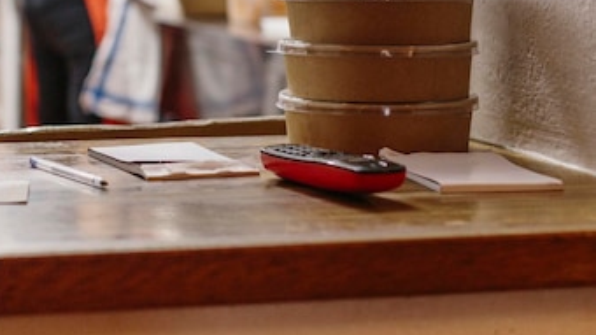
Question: How far are the pen @ (67, 172) and the white notepad @ (470, 172) from each other (m)?
Answer: 0.29 m

Question: Work out how far the white notepad @ (470, 172) is from the camera's viewpoint. I need it in m.
Answer: 1.37 m

Question: Can you tell how far the pen is from the camera (m)?
Answer: 1.38 m

